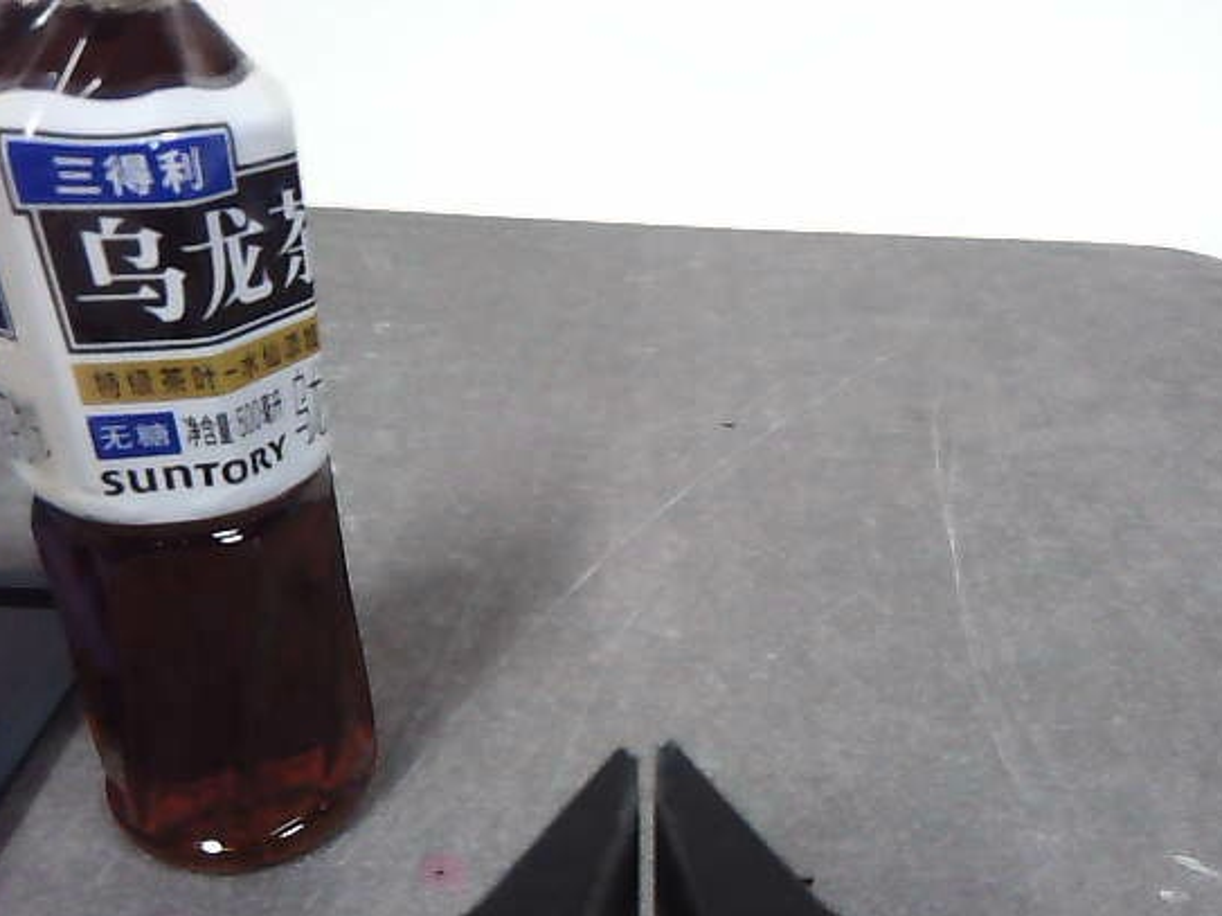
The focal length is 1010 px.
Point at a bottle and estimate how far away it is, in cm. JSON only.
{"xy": [106, 158], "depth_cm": 15.4}
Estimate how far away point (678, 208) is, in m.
0.69
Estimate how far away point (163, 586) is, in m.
0.20
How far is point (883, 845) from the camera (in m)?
0.26
